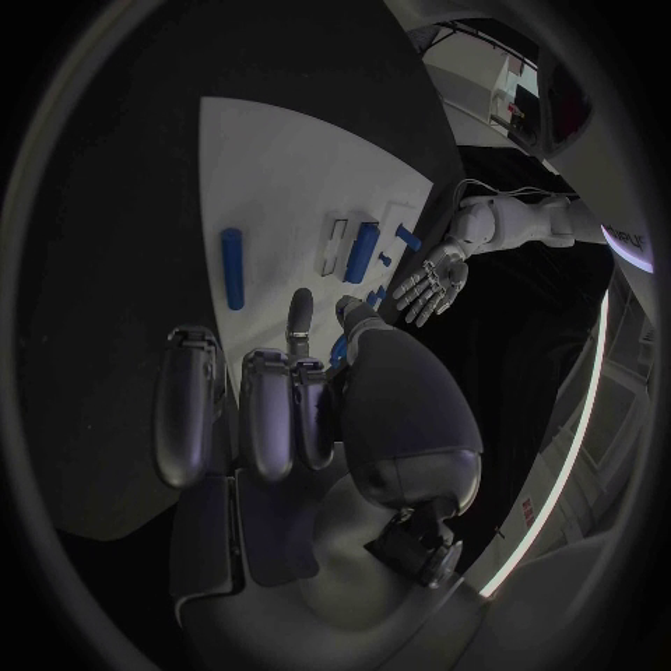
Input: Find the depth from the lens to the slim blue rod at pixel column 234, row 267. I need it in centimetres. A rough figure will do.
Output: Roughly 11 cm from the viewpoint.
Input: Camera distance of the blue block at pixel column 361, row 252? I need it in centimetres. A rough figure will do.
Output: The depth is 19 cm.
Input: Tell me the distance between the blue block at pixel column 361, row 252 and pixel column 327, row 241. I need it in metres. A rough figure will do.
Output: It's about 0.04 m.
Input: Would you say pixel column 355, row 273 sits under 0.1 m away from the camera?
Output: No
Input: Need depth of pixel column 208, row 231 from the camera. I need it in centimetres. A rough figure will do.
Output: 10 cm or so.
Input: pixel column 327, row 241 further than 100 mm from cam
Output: Yes
